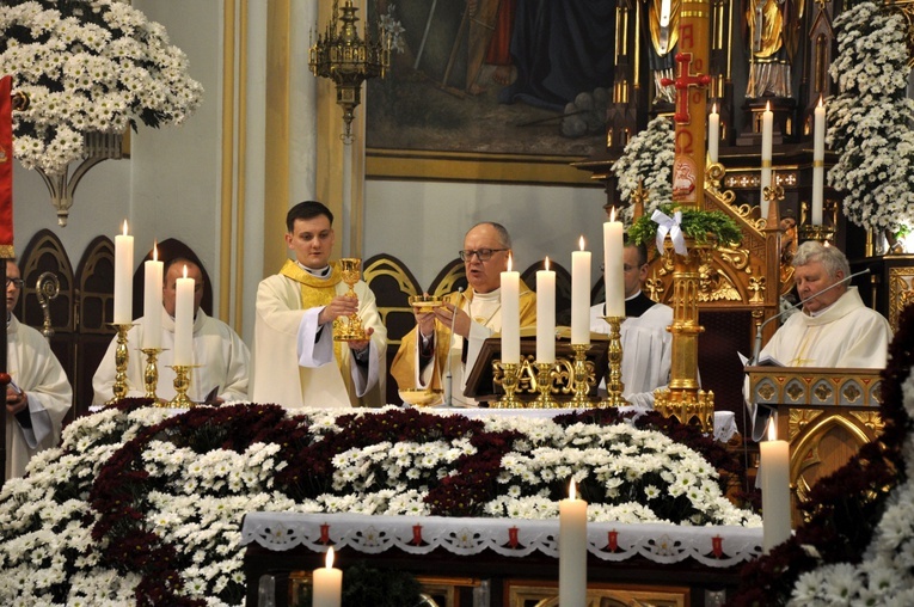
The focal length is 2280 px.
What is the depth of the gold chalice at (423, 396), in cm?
897.9
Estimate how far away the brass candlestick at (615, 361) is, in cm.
789.7
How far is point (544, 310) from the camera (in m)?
7.756
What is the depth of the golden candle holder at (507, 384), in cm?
808.7
